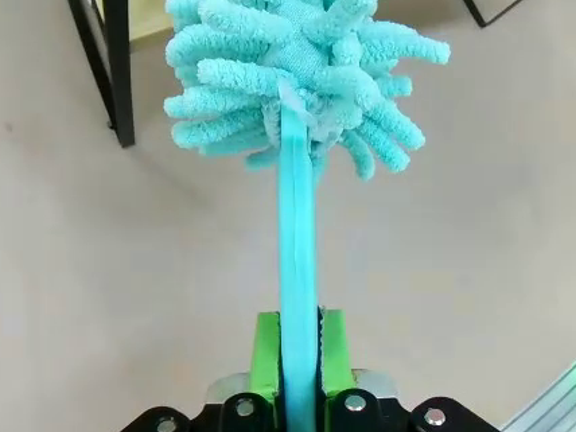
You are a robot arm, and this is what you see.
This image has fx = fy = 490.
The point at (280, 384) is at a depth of 0.120 metres.
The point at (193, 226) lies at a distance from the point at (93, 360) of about 0.130 metres.
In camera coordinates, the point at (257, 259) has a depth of 0.386 metres.
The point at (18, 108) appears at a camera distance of 0.347 metres.
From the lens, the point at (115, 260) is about 0.354 metres away.
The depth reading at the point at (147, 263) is 0.361 metres.
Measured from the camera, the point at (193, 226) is 0.375 metres away.
